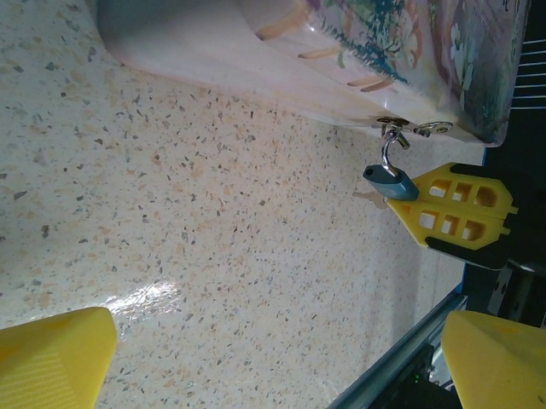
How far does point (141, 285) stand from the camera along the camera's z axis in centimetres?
14.1

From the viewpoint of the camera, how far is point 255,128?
0.569 ft

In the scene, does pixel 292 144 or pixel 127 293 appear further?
pixel 292 144

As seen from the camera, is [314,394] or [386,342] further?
[386,342]

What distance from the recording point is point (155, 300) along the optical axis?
14.7cm

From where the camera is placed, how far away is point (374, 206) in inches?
11.50

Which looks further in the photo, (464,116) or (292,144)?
(292,144)

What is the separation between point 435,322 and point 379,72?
21.47 inches

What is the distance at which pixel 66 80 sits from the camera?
0.109 m

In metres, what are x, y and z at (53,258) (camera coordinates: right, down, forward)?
(-0.076, 0.019, 0.114)

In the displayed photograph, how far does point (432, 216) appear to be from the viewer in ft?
0.635

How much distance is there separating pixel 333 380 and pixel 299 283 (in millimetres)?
123

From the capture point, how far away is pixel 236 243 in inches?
6.98

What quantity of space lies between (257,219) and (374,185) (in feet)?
0.230

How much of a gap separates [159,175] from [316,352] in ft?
0.634

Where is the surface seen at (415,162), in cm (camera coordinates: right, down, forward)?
(14.8, -4.3, 34.4)

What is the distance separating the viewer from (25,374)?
6.2 centimetres
